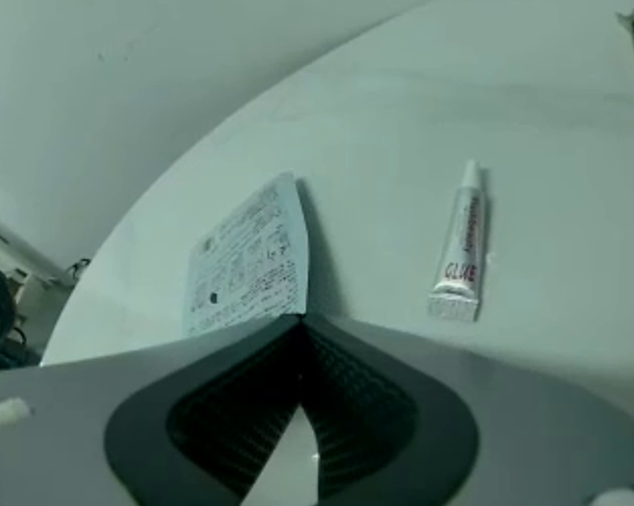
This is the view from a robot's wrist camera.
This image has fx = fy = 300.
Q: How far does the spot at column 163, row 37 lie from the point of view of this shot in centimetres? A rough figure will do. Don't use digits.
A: Thirty-six centimetres
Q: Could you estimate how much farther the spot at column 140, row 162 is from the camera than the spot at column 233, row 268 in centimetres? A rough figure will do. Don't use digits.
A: Forty-seven centimetres
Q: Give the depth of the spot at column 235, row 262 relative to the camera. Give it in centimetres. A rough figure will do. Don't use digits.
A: Nineteen centimetres
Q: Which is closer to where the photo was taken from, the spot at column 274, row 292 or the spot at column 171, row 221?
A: The spot at column 274, row 292
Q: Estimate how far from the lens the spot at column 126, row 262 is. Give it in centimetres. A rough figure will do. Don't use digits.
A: Thirty-three centimetres
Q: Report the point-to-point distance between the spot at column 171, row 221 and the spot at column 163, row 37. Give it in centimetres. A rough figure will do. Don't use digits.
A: Thirty-one centimetres
